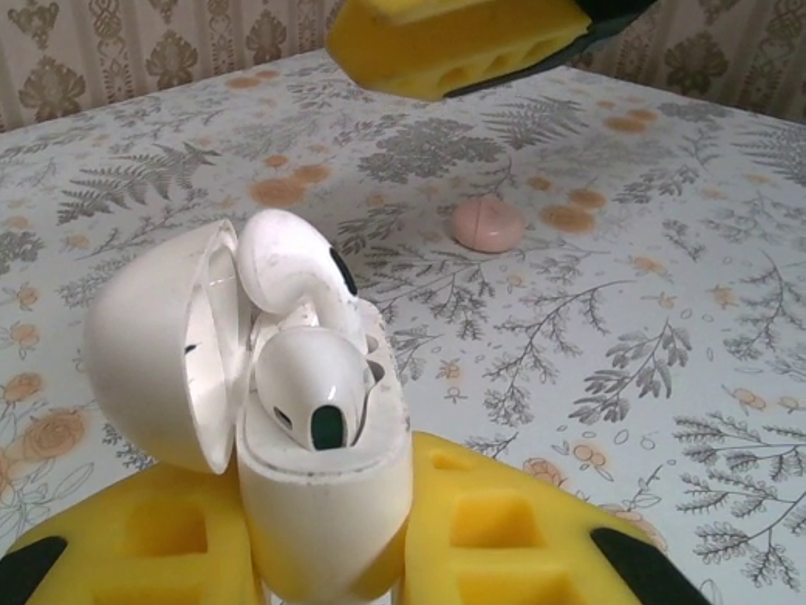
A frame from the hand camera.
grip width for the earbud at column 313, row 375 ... 13 mm
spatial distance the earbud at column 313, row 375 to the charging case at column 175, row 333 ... 15 mm
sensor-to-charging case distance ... 61 mm
